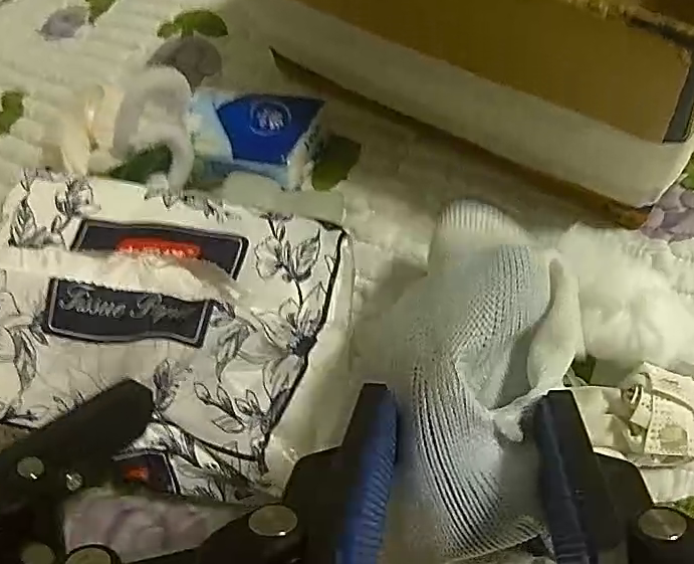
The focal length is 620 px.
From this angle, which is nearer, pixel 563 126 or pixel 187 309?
pixel 187 309

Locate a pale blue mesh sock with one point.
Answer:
(478, 354)

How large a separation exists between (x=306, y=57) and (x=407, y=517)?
0.222 m

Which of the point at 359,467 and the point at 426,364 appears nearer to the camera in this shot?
the point at 359,467

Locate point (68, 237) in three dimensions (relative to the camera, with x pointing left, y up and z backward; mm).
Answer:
(81, 11, -166)

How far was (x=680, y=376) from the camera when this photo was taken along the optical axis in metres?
0.183

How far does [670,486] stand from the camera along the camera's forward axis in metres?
0.180

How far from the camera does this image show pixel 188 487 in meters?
0.172

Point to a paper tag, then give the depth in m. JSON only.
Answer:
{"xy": [659, 404], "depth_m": 0.179}

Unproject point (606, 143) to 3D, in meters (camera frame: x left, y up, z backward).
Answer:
(-0.092, 0.050, -0.205)

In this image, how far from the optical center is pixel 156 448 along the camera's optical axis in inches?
6.59

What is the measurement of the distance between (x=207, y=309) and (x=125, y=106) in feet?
0.348

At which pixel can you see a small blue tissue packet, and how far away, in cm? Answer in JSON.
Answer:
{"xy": [257, 133], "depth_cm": 26.5}

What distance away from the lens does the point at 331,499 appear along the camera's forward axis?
89mm

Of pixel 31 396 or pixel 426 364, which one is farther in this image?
pixel 31 396

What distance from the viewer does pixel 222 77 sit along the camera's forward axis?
0.333 metres

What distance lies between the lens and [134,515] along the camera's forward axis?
190 mm

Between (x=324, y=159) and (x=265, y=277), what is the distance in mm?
120

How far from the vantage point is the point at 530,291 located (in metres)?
0.125

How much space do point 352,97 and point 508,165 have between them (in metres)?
0.090
